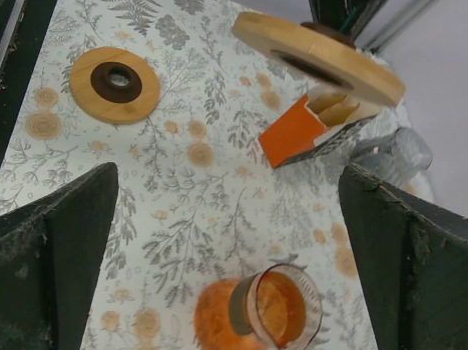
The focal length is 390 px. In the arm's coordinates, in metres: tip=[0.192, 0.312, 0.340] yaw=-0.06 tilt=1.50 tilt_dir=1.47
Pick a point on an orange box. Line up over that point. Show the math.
Orange box: pixel (298, 136)
Going straight down, the gripper lands at: (78, 311)
Error right in the picture ≈ 0.230 m
Error up in the picture ≈ 0.221 m
Picture right, in the arm's axes = (cos(yaw), sin(yaw)) = (cos(-0.06), sin(-0.06)) = (0.998, -0.060)
Picture up, in the arm's axes = (-sin(yaw), cos(yaw)) = (0.060, 0.998)
Move = error right × picture right + error up × picture up = 0.230 × (0.998, -0.060) + 0.221 × (0.060, 0.998) = (0.243, 0.207) m
Target = tip + move = (0.192, 0.312) + (0.243, 0.207) = (0.435, 0.519) m
Length of the move = √(0.243² + 0.207²) = 0.319 m
Lined up to begin with (within 0.02 m)? 0.319 ≥ 0.02, so no
